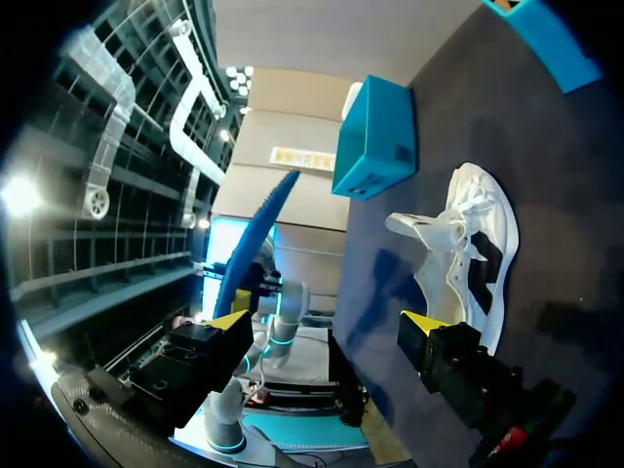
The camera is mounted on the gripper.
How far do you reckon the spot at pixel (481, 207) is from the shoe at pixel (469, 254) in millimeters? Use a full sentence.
The distance separating the spot at pixel (481, 207) and the shoe at pixel (469, 254) is roughly 64 millimeters.
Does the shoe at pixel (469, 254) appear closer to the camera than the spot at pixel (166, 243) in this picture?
Yes.
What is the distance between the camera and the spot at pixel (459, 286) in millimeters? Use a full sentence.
Looking through the camera, the spot at pixel (459, 286) is about 180 millimeters away.
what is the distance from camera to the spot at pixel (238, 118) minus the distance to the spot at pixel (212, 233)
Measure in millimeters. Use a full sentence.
Taking the spot at pixel (212, 233) as the reference, the spot at pixel (238, 118) is farther away by 3396 millimeters.
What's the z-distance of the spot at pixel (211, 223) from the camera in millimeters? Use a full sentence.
Along the camera's viewing axis, the spot at pixel (211, 223) is 1763 millimeters out.
